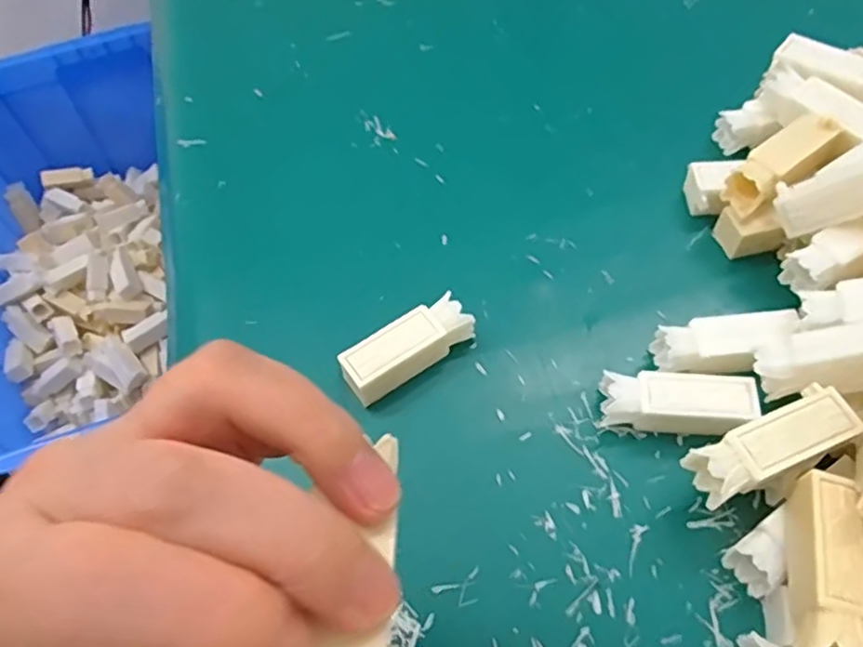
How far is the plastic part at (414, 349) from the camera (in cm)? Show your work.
Edge pixels: (349, 388), (470, 314)
True size ≈ 6.4 cm
Apparent size = √((470 - 349)² + (388 - 314)²) = 142 px
Focal length ≈ 670 px
Distance from the camera = focal length · true size / apparent size = 670 · 6.4 / 142 = 30.2 cm
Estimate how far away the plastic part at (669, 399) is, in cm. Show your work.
Edge pixels: (601, 403), (760, 413)
True size ≈ 6.8 cm
Apparent size = √((760 - 601)² + (413 - 403)²) = 159 px
Distance from the camera = focal length · true size / apparent size = 670 · 6.8 / 159 = 28.7 cm
